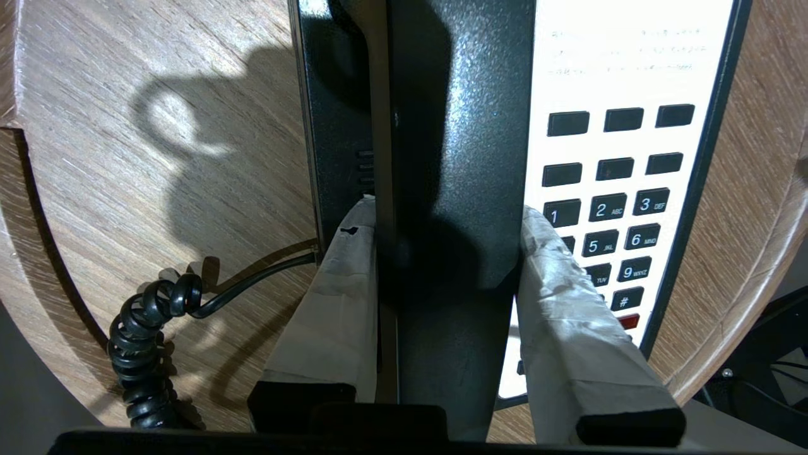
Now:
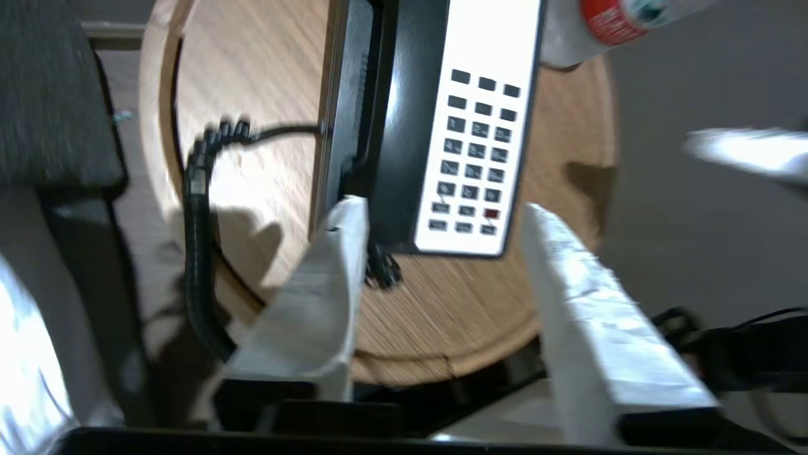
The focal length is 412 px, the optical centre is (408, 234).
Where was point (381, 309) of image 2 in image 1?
hidden
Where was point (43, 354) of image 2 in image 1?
out of view
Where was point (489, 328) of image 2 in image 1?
hidden
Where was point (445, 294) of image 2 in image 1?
hidden
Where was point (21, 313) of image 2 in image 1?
out of view
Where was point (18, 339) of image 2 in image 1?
out of view
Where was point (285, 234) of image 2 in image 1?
hidden
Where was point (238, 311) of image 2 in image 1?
out of view
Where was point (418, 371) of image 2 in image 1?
out of view
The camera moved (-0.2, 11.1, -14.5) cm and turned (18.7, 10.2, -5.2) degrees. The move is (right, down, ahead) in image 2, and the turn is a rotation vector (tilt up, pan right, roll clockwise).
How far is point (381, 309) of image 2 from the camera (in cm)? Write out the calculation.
Same point in image 1: hidden, so can't triangulate
Estimated depth ≈ 33.4 cm
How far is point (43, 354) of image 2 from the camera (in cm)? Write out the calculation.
Same point in image 1: out of view, so can't triangulate
Estimated depth ≈ 25.7 cm
